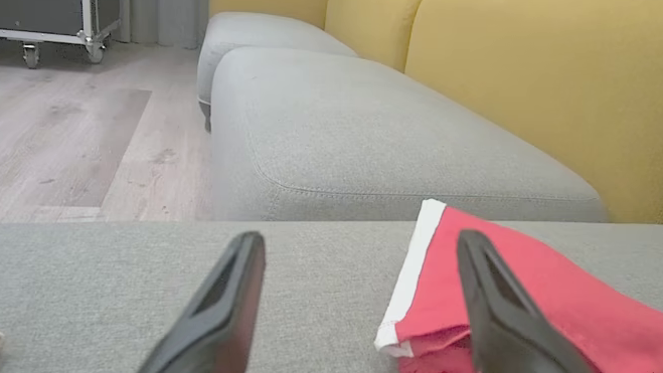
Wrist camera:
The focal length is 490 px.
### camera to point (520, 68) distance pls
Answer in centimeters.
Roughly 104.7 cm from the viewpoint.

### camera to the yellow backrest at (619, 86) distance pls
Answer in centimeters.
Roughly 78.7 cm from the viewpoint.

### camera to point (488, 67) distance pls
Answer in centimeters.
Roughly 117.6 cm from the viewpoint.

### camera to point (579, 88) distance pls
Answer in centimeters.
Roughly 87.0 cm from the viewpoint.

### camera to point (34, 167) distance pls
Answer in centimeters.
Roughly 132.1 cm from the viewpoint.

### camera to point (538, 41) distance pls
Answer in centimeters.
Roughly 99.8 cm from the viewpoint.

